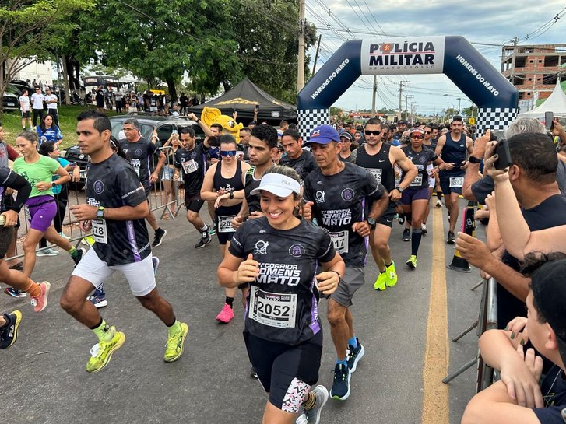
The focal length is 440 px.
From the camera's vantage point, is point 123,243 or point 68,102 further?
point 68,102

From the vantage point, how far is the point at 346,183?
383 cm

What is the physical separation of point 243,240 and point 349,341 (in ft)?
5.24

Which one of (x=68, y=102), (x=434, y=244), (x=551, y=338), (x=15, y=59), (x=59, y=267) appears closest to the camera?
(x=551, y=338)

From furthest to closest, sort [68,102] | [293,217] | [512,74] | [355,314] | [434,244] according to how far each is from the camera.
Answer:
[512,74], [68,102], [434,244], [355,314], [293,217]

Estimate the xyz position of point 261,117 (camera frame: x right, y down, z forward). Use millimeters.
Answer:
(-1030, -4503, 20903)

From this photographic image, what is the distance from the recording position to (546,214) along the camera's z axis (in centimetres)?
242

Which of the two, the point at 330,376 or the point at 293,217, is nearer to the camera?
the point at 293,217

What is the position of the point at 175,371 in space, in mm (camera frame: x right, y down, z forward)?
(-892, 1326, 3670)

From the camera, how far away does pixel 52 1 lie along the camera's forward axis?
18527 mm

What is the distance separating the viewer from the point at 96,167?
3.75m

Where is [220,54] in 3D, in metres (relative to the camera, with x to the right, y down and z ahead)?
(-3.74, -9.50, 26.53)

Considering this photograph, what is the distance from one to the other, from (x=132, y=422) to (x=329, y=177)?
241cm

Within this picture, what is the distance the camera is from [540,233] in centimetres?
230

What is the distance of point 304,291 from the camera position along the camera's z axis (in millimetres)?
2581

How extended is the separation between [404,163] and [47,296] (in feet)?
15.4

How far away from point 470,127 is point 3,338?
1109 inches

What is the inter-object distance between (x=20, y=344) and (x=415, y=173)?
4906mm

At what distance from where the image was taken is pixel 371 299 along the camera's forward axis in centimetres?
524

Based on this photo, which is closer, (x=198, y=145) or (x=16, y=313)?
(x=16, y=313)

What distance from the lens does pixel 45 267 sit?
246 inches

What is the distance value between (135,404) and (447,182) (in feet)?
22.5

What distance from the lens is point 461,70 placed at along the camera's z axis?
9.68 meters
